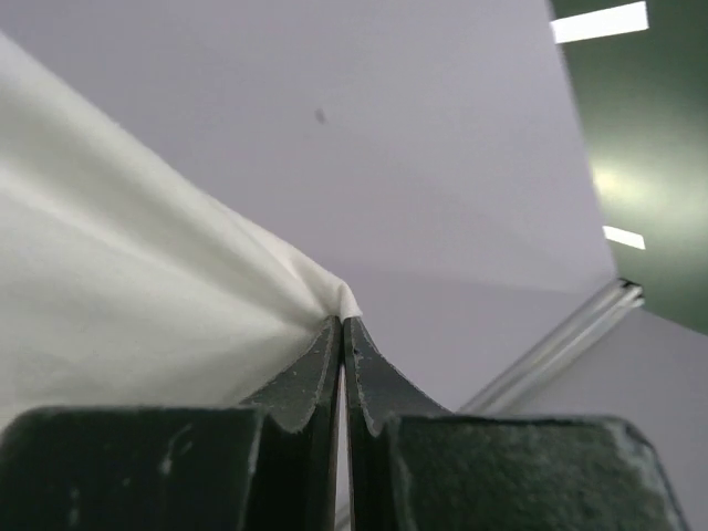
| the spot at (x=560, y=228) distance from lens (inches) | 20.0 |
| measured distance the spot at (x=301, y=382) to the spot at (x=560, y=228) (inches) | 19.5 |
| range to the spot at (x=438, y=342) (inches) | 19.5 |
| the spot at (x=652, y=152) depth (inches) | 17.2 |
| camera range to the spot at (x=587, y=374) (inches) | 22.1 |
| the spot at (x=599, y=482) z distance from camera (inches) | 1.2 |
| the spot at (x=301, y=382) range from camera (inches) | 3.5 |
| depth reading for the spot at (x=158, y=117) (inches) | 12.1 |
